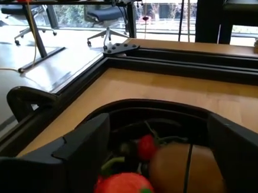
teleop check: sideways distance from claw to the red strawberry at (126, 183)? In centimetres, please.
left 2.2 centimetres
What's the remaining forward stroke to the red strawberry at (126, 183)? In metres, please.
approximately 0.013 metres
